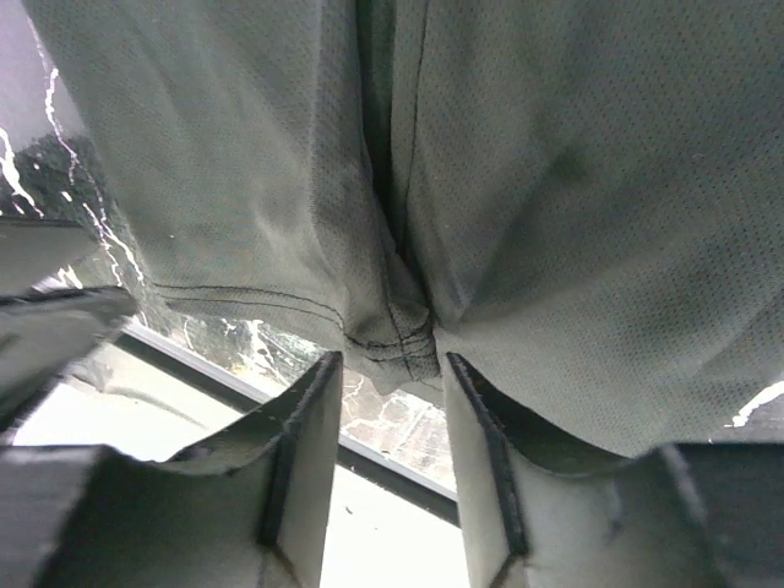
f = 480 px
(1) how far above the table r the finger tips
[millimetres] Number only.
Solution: 27
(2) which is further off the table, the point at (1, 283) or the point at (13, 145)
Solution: point at (1, 283)
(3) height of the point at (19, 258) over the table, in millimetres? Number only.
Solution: 38
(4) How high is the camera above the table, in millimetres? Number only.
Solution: 112
